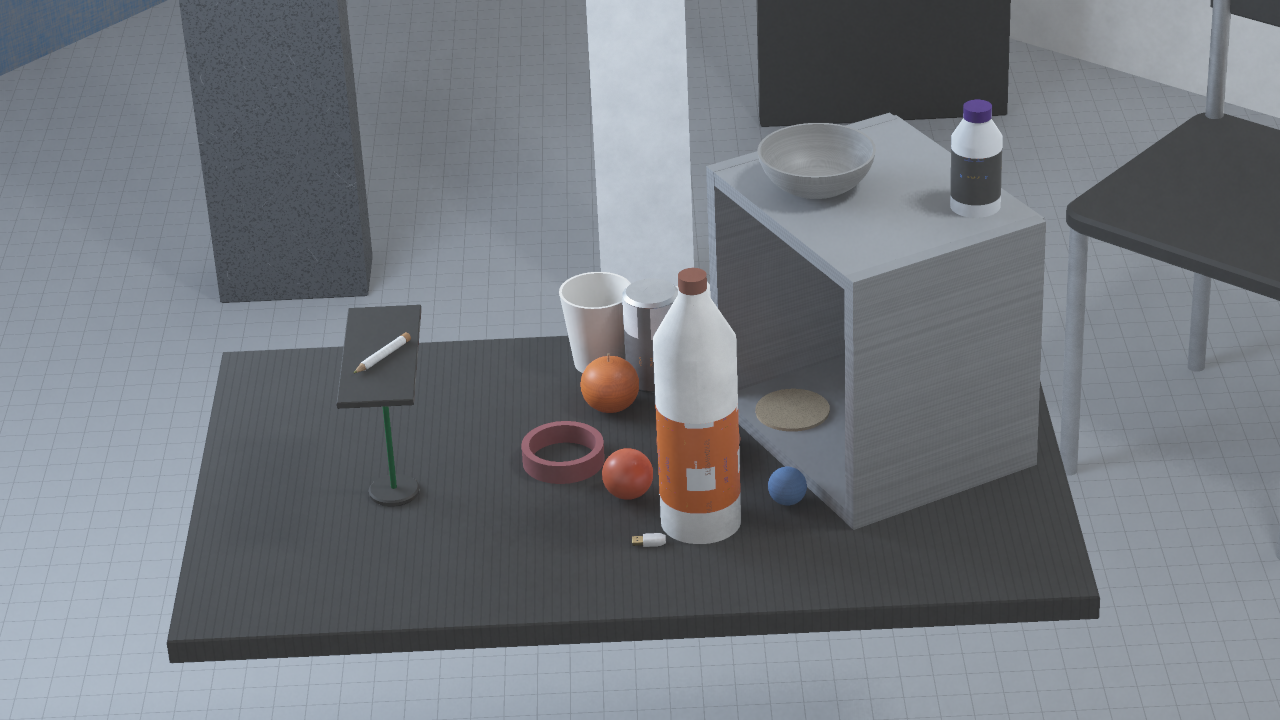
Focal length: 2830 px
The bottle @ (x=697, y=417) appears at a camera distance of 9.8 ft.
In the comparison between the spot at (x=1215, y=592) and the spot at (x=989, y=249), the closer to the camera is the spot at (x=989, y=249).
The bowl @ (x=816, y=159) appears at a camera distance of 10.3 ft.
The spot at (x=727, y=228) is at a depth of 10.4 ft.
